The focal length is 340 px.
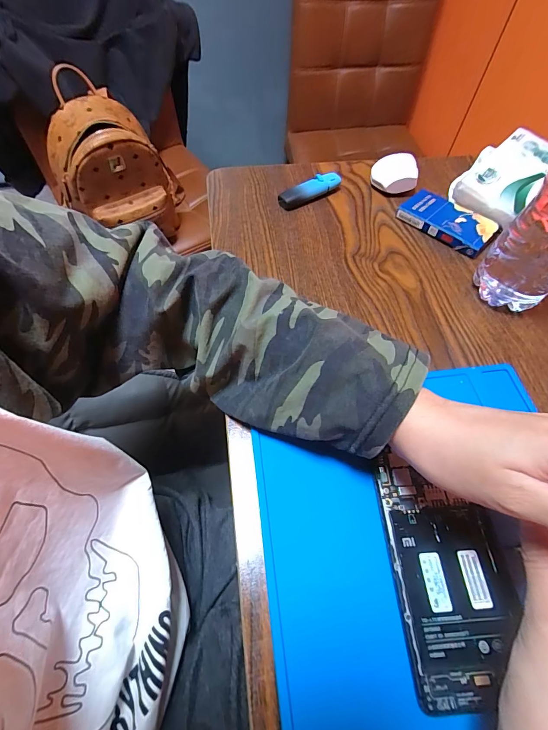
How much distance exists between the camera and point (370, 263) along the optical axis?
1.202 ft

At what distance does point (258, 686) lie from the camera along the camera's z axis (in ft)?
0.62

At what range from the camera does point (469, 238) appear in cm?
37.1

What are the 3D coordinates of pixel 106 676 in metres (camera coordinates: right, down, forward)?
(-0.139, 0.258, 0.285)

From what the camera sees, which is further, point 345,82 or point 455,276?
point 345,82

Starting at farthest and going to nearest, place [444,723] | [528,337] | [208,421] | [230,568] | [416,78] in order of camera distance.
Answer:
[416,78] > [208,421] > [230,568] > [528,337] > [444,723]

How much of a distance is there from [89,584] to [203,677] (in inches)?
5.86

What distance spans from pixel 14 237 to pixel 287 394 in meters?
0.19

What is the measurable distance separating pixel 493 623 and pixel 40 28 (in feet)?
3.86

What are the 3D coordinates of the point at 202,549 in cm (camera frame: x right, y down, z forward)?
(-8.7, 22.6, 42.1)

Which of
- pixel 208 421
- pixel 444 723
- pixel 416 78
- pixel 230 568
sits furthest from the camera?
pixel 416 78

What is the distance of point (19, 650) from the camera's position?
227 mm

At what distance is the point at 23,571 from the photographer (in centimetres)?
25.1

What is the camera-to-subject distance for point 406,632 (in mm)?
198

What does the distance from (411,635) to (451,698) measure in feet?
0.10

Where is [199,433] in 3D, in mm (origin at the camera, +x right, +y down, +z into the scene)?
(-112, 103, 521)

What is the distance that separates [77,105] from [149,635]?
30.42 inches

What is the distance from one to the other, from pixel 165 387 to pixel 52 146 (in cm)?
49.8

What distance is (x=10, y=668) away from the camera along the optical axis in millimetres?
216

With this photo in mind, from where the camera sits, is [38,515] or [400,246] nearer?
[38,515]

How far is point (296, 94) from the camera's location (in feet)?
3.52

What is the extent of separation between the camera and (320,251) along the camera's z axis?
1.221 ft

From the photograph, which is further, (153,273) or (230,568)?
(230,568)
